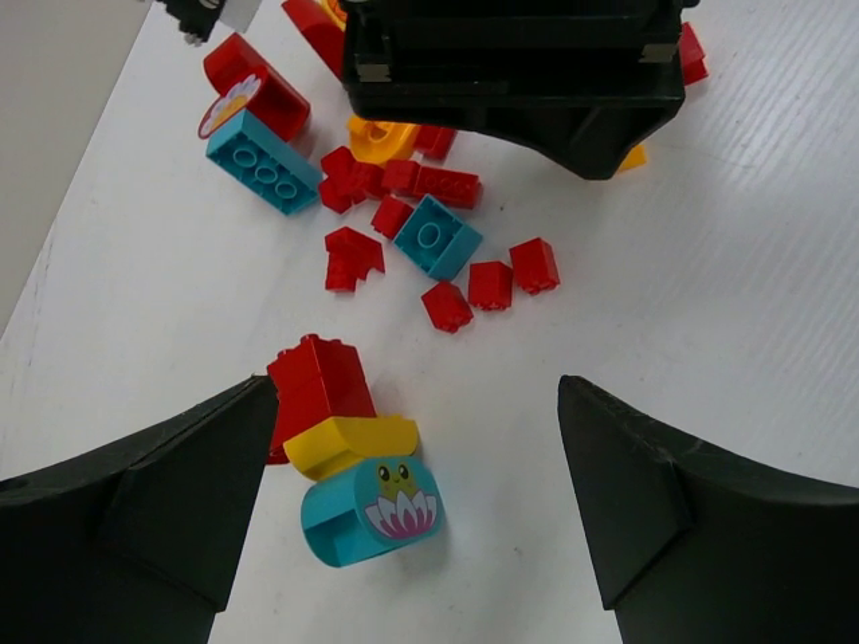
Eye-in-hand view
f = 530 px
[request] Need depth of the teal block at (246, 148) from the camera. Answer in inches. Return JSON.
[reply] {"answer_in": 11.7}
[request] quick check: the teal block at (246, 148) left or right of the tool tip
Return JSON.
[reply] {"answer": "left"}
